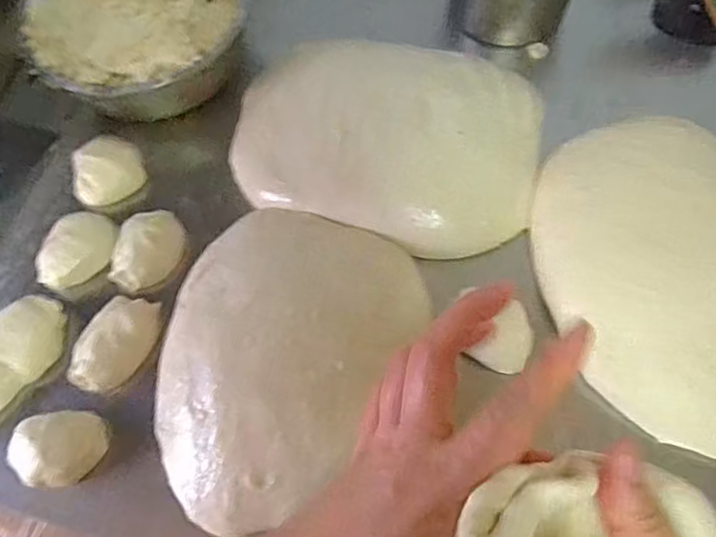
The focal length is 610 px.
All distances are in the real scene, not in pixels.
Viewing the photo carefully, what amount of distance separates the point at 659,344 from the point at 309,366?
1.014ft

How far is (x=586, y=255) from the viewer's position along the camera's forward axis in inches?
22.58

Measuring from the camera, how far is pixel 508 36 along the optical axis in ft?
2.408

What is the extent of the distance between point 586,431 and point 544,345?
0.276ft

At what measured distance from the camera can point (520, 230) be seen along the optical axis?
1.986 feet

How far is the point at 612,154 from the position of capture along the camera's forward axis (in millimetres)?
584

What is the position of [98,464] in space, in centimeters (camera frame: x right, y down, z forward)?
(-22.9, 17.3, 53.7)

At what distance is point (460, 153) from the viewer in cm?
61.3

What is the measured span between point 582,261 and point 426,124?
8.03 inches

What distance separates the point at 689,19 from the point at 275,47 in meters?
0.563

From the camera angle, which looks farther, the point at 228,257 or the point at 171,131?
the point at 171,131

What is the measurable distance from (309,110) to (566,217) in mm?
281

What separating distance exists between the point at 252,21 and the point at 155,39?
33.4 centimetres

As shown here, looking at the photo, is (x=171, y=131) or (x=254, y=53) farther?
(x=254, y=53)

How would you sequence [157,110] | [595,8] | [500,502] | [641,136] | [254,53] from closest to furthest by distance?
1. [500,502]
2. [641,136]
3. [157,110]
4. [595,8]
5. [254,53]

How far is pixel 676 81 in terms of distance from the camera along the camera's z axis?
793 millimetres

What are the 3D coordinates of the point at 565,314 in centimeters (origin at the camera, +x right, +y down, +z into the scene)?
(19.6, 4.3, 57.0)

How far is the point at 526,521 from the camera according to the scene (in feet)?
0.685

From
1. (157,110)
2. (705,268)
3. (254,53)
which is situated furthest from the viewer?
(254,53)

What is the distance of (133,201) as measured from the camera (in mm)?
665

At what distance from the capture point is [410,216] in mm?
598

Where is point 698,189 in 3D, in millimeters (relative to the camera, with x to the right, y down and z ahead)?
(309, -72, 550)

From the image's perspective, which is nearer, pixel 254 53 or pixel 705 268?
pixel 705 268
